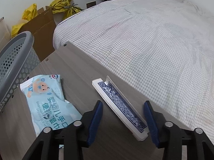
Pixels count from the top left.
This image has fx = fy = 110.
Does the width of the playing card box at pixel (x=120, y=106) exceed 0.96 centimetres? Yep.
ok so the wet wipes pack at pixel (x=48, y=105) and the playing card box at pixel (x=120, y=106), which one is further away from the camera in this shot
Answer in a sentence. Ranking the wet wipes pack at pixel (x=48, y=105) and the playing card box at pixel (x=120, y=106) by depth, the farther comes out as the playing card box.
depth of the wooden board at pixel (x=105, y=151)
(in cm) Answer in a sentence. The wooden board at pixel (x=105, y=151) has a depth from the camera of 9.7 centimetres.
